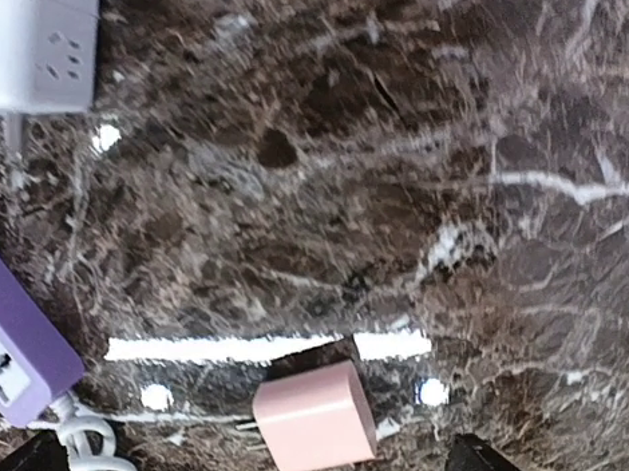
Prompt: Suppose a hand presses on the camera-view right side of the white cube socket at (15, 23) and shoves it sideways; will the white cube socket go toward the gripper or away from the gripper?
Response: Away from the gripper.

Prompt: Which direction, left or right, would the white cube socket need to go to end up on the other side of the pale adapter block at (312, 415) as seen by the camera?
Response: Right.

